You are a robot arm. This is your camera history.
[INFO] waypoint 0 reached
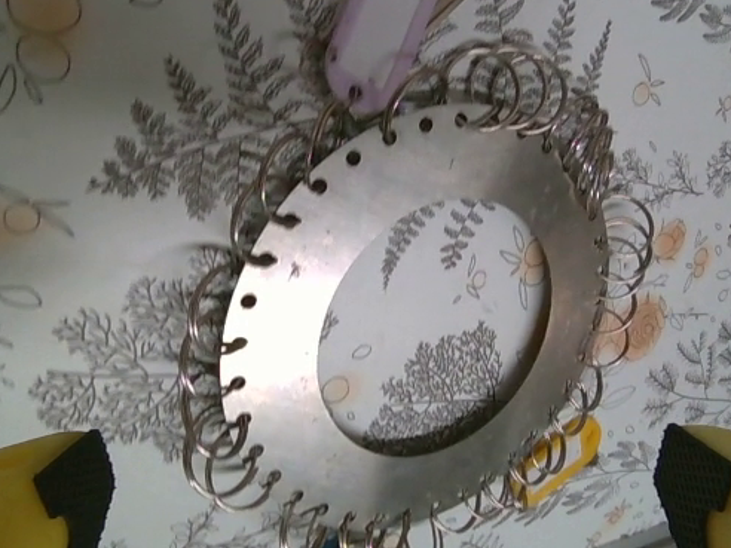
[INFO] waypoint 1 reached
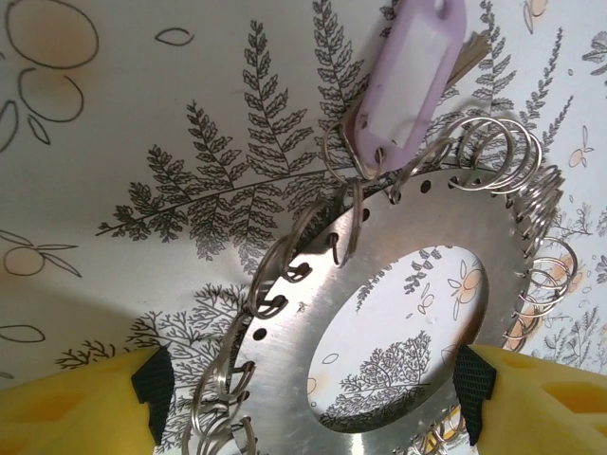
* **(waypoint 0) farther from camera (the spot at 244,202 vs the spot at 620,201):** spot at 620,201
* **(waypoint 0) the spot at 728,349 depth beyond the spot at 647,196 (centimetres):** 6.6
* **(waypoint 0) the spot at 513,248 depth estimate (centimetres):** 19.1
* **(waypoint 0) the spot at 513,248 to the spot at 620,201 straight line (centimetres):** 5.0
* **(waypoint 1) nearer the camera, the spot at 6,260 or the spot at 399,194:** spot at 6,260
